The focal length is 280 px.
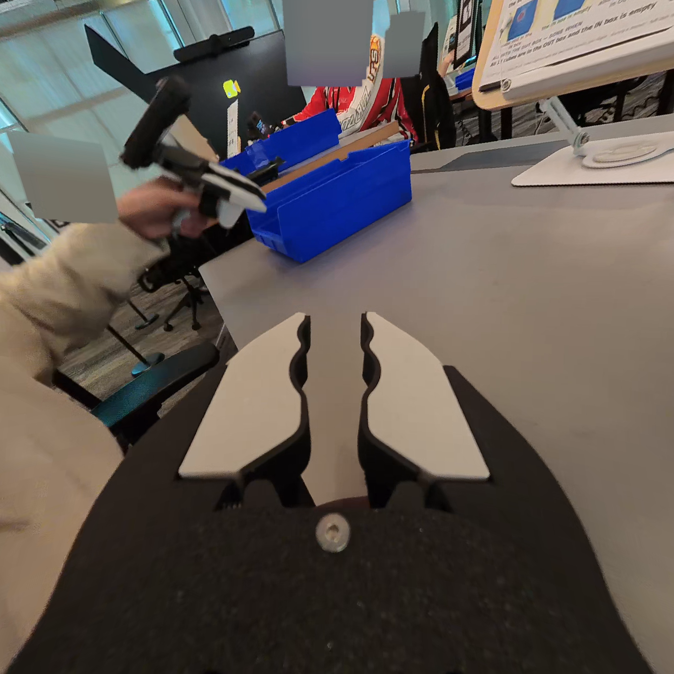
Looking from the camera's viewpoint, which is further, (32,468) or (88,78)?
(88,78)

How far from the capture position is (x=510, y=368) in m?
0.205

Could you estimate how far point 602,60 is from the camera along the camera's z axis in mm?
279

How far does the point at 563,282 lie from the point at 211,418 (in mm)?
303

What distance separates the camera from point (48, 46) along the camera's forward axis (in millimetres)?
3241

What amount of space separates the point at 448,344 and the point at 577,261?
154mm

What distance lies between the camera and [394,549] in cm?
4.7

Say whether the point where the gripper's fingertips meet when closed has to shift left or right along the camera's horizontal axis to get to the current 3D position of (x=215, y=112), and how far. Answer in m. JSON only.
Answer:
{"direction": "left", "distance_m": 1.391}

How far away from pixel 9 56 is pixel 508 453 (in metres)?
5.748

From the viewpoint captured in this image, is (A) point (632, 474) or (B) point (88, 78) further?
(B) point (88, 78)

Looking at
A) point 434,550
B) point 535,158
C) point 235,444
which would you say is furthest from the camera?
point 535,158

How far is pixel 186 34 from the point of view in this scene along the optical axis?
145.75 inches

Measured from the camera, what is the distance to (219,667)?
36mm

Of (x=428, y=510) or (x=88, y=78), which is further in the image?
(x=88, y=78)

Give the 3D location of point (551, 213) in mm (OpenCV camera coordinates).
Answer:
(264, -152, 348)

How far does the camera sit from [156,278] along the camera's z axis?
2104 mm

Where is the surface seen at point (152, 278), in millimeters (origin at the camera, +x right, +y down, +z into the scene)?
(-1370, -432, 2104)

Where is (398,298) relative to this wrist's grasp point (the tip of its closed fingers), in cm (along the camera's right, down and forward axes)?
(7.1, -3.4, 17.8)

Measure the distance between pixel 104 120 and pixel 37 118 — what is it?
682mm

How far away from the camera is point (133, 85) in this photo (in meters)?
1.035

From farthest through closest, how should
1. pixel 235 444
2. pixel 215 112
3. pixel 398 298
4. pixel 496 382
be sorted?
1. pixel 215 112
2. pixel 398 298
3. pixel 496 382
4. pixel 235 444

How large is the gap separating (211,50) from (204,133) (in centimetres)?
74.4

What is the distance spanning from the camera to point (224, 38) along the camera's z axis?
9.589 ft

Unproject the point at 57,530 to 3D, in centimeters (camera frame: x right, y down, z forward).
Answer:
(-19.9, 13.7, 20.1)

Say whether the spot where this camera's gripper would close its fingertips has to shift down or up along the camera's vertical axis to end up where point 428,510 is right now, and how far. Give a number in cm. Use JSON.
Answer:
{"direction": "down", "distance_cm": 4.2}

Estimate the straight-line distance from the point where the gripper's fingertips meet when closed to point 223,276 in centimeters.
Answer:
54.6

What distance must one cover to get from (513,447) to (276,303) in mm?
384
